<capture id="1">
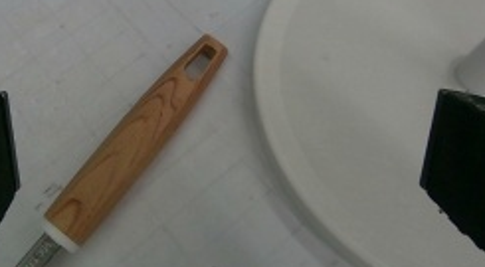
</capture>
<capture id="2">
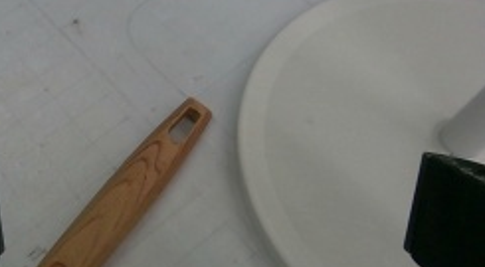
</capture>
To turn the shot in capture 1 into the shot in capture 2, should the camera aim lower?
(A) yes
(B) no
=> B
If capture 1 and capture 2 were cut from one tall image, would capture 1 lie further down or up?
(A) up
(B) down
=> B
